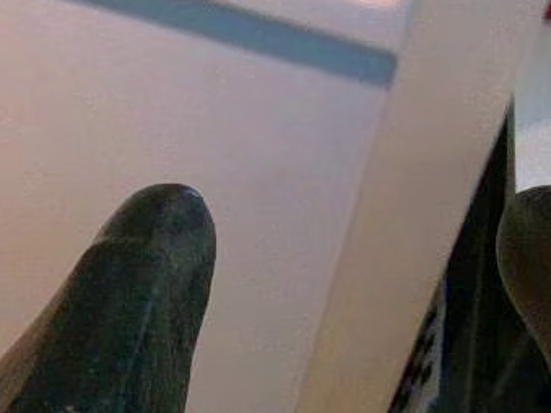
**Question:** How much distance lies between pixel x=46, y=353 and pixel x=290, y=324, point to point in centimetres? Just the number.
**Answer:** 63.6

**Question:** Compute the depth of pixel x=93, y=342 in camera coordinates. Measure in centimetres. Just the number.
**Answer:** 6.4

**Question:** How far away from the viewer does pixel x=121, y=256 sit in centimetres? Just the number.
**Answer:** 7.5

